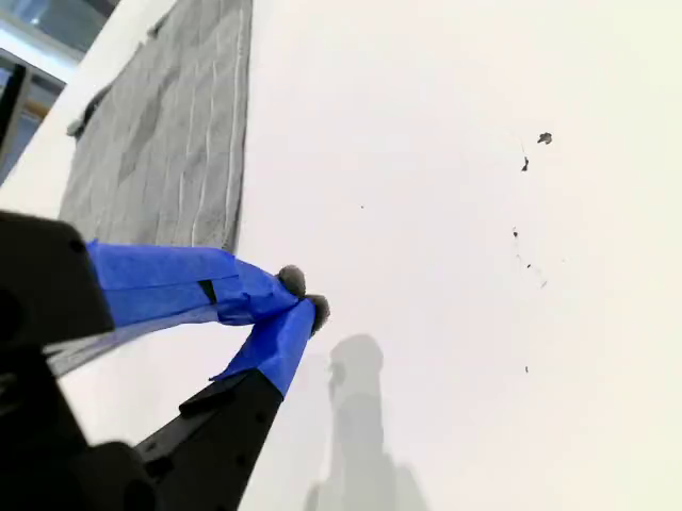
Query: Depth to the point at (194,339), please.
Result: 226 millimeters.
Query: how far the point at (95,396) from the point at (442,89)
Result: 256 millimeters.
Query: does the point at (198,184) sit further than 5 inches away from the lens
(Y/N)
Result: Y.
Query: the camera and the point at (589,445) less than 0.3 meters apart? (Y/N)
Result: Y.
